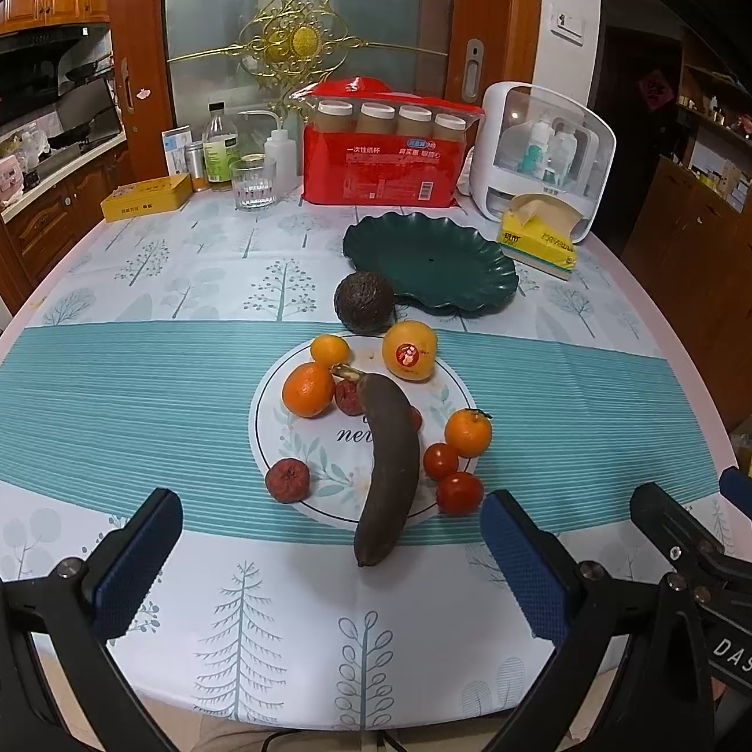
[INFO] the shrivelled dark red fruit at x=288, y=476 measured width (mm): 32
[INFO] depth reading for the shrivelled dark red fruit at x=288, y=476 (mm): 245
